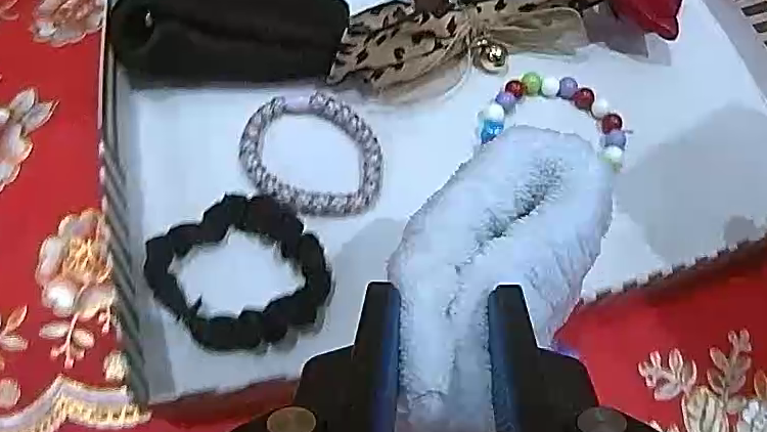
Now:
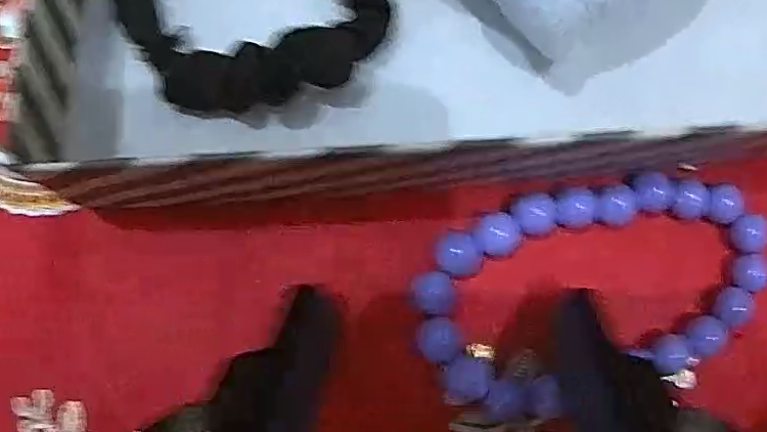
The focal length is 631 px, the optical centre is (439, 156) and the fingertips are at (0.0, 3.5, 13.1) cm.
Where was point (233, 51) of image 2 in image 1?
[238, 314]
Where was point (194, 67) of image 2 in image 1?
[217, 327]
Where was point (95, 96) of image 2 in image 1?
[153, 350]
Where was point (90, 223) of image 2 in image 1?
[161, 427]
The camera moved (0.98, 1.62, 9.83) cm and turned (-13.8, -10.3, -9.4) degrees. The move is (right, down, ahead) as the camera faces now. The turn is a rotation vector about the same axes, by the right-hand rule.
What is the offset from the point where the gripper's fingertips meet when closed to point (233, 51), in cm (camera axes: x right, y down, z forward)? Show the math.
Match in image 1: (238, 314)
Lens distortion: small
Without the rotation = (238, 314) rotated by (13.8, 10.3, 9.4) degrees = (351, 132)
Disparity in x = 351 − 233 = 118 px
Pixels from centre = 351 − 439 = -88 px
Depth = (focal length × move right − pixels from centre × move ahead) / disparity = (631 × 0.98 − (-88) × 9.83) / 118 = (618.38 − (-865.04)) / 118 = 1483.42 / 118 = 12.6 cm
Right of the camera ≈ -4.3 cm
Down from the camera ≈ -2.2 cm
Offset = (right, down, depth) − fingertips = (-4.3, -2.2, 12.6) − (0.0, 3.5, 13.1) = (-4.3, -5.7, -0.5) cm
Would closing now pinch that exact spot? no
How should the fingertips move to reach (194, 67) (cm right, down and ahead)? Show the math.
Match in image 1: (217, 327)
Lens distortion: large, but it mostly cancels out here
Without the rotation = (217, 327) rotated by (13.8, 10.3, 9.4) degrees = (332, 141)
Disparity in x = 332 − 194 = 138 px
Pixels from centre = 332 − 439 = -107 px
Depth = (focal length × move right − pixels from centre × move ahead) / disparity = (631 × 0.98 − (-107) × 9.83) / 138 = (618.38 − (-1051.81)) / 138 = 1670.19 / 138 = 12.1 cm
Right of the camera ≈ -5.0 cm
Down from the camera ≈ -1.8 cm
Offset = (right, down, depth) − fingertips = (-5.0, -1.8, 12.1) − (0.0, 3.5, 13.1) = (-5.0, -5.3, -1.0) cm
Would closing now pinch that exact spot? no
